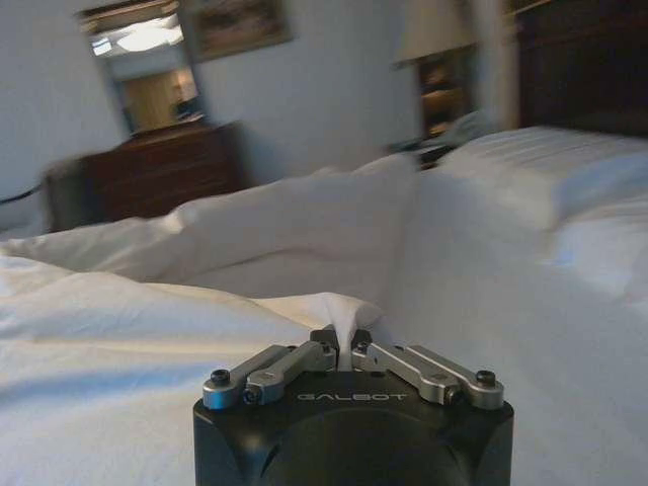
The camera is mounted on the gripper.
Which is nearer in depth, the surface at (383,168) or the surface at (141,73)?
surface at (383,168)

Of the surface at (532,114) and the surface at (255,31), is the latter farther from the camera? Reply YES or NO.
YES.

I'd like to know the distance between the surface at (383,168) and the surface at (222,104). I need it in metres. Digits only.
2.55

